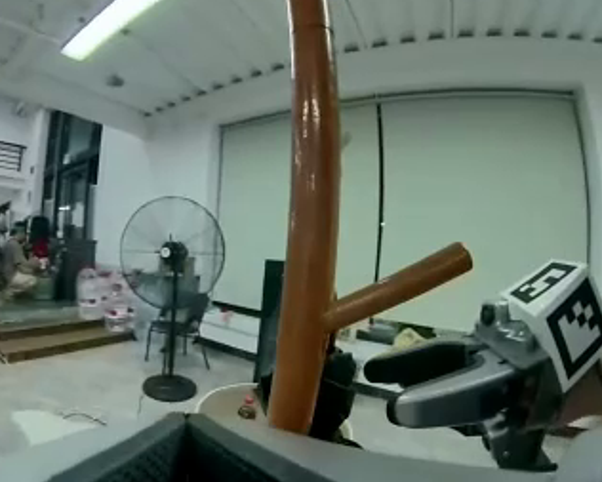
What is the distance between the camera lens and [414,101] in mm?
2701

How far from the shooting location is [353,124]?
9.432 feet

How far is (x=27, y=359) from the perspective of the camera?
1542mm

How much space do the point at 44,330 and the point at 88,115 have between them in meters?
2.590

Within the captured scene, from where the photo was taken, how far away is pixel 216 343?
2.893 m

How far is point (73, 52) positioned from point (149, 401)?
8.740ft

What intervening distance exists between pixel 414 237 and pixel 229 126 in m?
2.312

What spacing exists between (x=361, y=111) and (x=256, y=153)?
115.3cm

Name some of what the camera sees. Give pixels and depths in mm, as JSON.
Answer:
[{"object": "pole", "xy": [305, 172], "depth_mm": 189}, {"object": "floor fan", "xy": [170, 256], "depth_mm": 1836}]

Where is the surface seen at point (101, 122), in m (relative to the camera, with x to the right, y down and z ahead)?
(-2.304, -1.570, 2.887)

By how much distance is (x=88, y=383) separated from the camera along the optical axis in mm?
1545

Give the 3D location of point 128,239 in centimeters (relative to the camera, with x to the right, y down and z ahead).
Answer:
(-120.3, -3.6, 180.7)

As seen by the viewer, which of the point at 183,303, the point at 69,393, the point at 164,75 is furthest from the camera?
the point at 164,75

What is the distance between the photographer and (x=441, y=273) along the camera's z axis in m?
0.177

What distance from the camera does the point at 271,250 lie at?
3049 mm

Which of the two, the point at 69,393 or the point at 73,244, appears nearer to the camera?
the point at 69,393

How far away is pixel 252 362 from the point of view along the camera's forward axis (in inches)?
106.76
